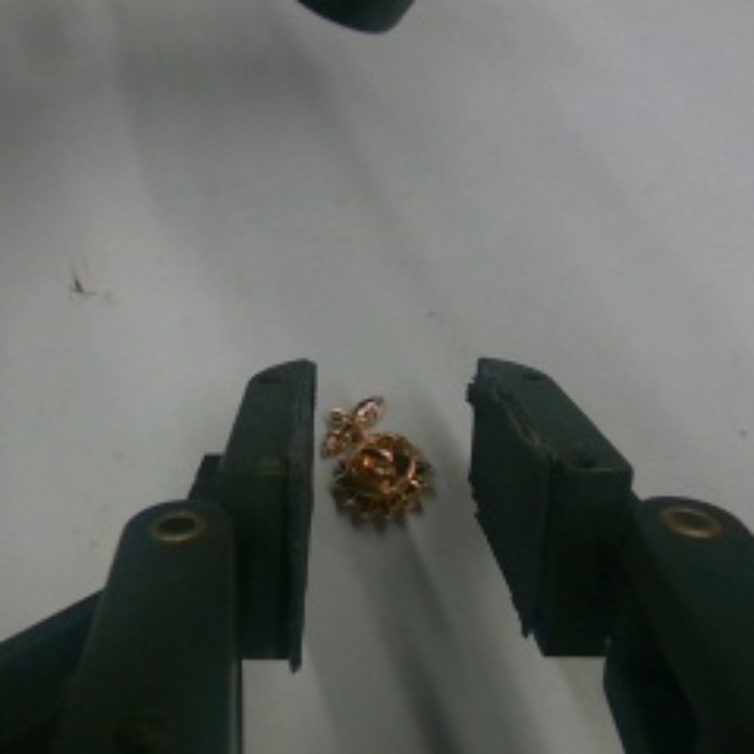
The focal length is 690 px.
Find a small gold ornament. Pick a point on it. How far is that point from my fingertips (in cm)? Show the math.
Where the fingertips would meet: pixel (389, 416), depth: about 11.2 cm
Small gold ornament: pixel (378, 469), depth: about 11.2 cm
Forward = object depth - fingertip depth = 11.2 - 11.2 = 0.0 cm
Right of the fingertips: about -0.2 cm
Down from the fingertips: about 0.9 cm
Straight-line distance = sqrt(forward^2 + right^2 + down^2) = sqrt(0.0^2 + (-0.2)^2 + 0.9^2) = 0.9 cm
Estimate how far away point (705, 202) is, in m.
0.143
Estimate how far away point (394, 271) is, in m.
0.136
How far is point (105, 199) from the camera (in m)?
0.150
